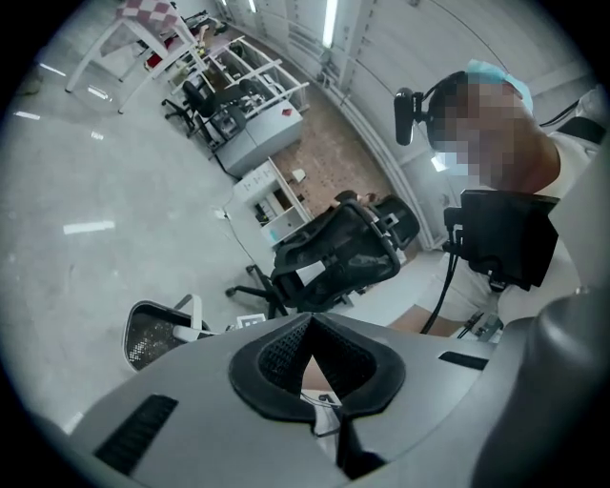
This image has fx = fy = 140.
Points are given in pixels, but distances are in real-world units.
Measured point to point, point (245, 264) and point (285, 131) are 6.7 feet apart.
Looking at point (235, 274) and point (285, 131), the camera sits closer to point (235, 274).
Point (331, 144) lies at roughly 7.9 feet from the camera.
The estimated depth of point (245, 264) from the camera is 4.1 feet.
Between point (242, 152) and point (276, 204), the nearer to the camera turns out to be point (242, 152).
